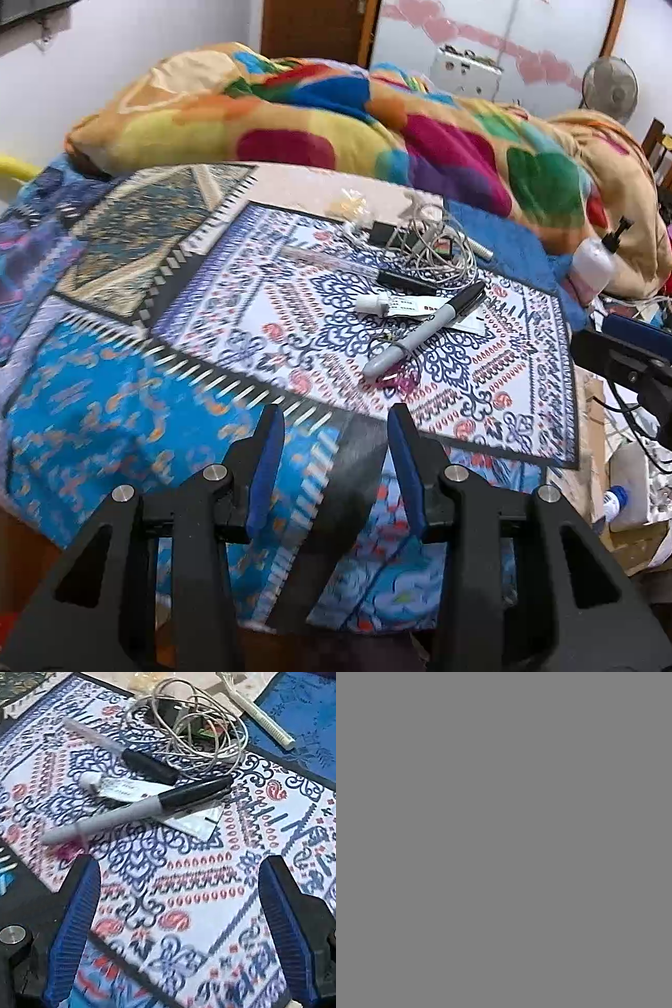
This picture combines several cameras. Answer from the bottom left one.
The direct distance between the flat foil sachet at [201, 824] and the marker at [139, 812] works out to 0.040 m.
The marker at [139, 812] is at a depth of 0.229 m.
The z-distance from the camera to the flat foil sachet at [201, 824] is 0.231 m.
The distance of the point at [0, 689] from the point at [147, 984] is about 0.362 m.
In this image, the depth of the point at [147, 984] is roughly 0.191 m.
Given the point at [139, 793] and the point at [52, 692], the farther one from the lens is the point at [52, 692].
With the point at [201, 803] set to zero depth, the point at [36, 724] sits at 0.081 m.
